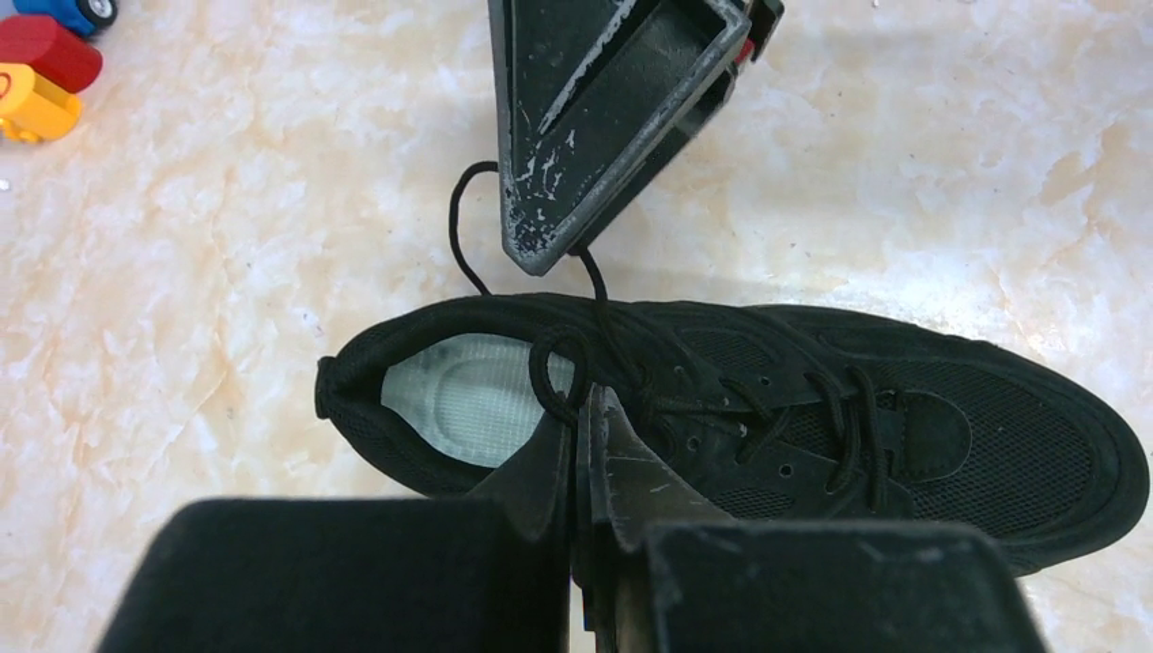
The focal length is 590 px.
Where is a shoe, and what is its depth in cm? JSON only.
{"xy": [823, 414], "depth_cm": 18.7}
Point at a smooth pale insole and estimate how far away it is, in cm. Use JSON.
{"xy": [458, 388], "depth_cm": 22.4}
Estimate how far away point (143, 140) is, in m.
0.390
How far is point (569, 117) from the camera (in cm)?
15.2
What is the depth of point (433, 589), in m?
0.031
